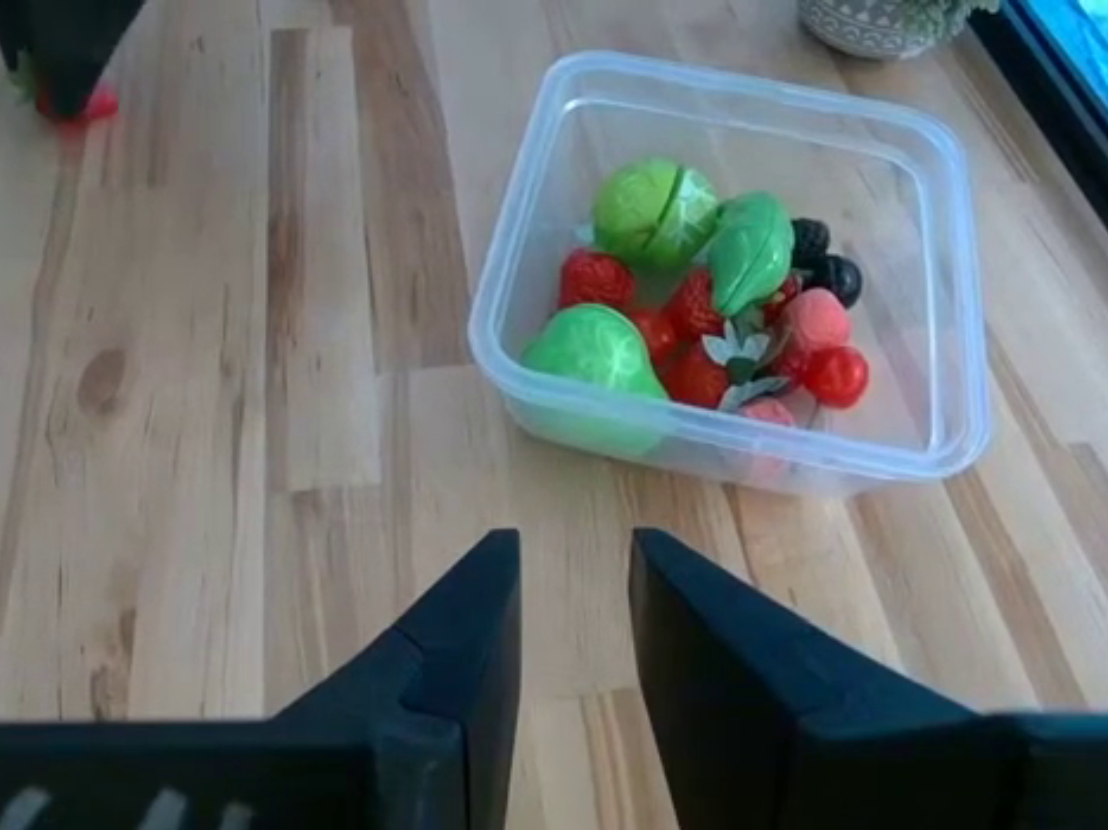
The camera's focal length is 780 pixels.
the toy produce at <653, 205> real width - 1.9 inches
the red berry at <838, 366> grip opening - 1.0 inches
